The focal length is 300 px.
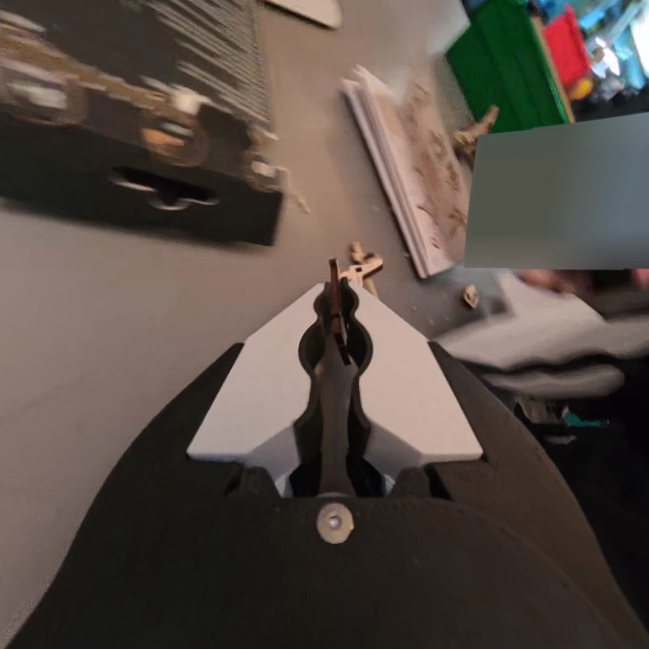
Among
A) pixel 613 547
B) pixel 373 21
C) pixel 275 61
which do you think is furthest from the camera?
pixel 373 21

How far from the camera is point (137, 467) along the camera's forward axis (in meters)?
0.064

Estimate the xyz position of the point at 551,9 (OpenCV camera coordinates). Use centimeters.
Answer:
(343.2, -476.8, 421.1)

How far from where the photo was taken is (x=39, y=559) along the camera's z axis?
84 mm

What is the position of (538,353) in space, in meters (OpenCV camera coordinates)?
(0.094, 0.012, 0.127)

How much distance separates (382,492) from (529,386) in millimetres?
96

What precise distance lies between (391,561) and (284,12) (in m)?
0.302

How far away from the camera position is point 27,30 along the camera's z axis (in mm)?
80

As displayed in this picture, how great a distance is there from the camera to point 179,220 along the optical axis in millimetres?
116

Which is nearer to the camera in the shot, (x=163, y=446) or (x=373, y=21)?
(x=163, y=446)

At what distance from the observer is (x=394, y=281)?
21.9 centimetres

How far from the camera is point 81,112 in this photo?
8.7 centimetres

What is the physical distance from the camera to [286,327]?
4.02 inches

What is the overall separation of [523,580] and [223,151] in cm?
14.2

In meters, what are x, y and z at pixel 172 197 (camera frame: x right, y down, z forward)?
(-0.057, -0.048, 0.114)

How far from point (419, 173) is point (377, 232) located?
8.4 centimetres

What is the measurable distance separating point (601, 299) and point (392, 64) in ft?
1.066

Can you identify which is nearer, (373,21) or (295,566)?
(295,566)

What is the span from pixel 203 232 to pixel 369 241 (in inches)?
4.72

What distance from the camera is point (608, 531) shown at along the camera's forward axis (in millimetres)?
219

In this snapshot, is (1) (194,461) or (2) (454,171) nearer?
(1) (194,461)

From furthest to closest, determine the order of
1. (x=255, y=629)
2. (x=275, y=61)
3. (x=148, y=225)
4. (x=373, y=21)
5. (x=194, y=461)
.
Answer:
(x=373, y=21) → (x=275, y=61) → (x=148, y=225) → (x=194, y=461) → (x=255, y=629)

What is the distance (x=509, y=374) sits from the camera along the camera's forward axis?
14.4 cm
